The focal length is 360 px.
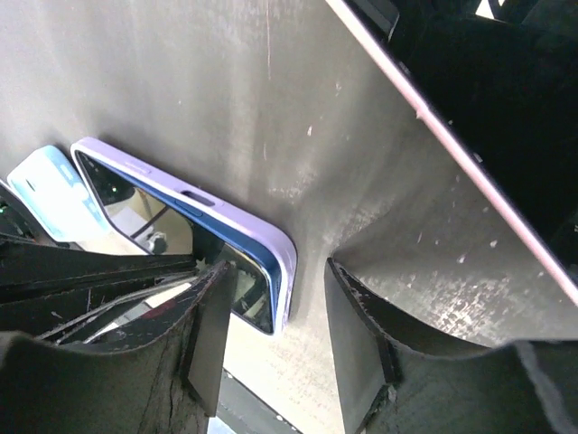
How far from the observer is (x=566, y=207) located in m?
0.08

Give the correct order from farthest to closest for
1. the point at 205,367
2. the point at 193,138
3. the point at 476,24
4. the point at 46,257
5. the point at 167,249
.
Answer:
1. the point at 167,249
2. the point at 193,138
3. the point at 46,257
4. the point at 205,367
5. the point at 476,24

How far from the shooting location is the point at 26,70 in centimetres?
21.6

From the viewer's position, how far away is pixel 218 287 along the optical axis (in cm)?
11.6

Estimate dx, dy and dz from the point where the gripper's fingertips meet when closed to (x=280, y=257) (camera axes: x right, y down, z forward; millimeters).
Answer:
(0, -4, 1)

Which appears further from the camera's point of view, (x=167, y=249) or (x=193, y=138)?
(x=167, y=249)

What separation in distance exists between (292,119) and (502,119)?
64 millimetres

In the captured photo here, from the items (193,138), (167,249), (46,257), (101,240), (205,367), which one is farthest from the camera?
(101,240)

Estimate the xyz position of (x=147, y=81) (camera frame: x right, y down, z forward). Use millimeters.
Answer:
(-62, -61, 154)

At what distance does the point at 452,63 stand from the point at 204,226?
11.7 centimetres

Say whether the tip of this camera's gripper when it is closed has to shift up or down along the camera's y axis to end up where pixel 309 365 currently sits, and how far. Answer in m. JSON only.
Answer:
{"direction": "down", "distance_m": 0.067}

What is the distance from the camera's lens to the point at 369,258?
13.4 centimetres

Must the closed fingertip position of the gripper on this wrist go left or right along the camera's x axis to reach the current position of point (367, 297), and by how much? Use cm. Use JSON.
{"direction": "right", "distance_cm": 2.7}

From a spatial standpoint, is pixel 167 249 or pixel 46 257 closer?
pixel 46 257

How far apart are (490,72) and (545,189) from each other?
0.03m

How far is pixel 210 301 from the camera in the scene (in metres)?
0.10

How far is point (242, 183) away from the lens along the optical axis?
6.09 inches

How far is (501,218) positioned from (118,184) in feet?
0.64

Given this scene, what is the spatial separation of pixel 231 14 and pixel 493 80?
0.08 m

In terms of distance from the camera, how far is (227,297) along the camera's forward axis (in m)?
0.12

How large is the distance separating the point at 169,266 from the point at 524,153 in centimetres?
14.9

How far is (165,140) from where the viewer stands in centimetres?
17.0

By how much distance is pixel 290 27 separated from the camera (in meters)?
0.10

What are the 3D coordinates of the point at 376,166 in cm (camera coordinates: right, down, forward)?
(2.8, -1.7, 11.2)

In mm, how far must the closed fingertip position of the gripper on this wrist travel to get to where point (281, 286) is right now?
15

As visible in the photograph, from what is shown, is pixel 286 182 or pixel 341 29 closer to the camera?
pixel 341 29

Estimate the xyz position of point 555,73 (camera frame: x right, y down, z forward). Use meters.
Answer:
(0.051, -0.028, 0.067)
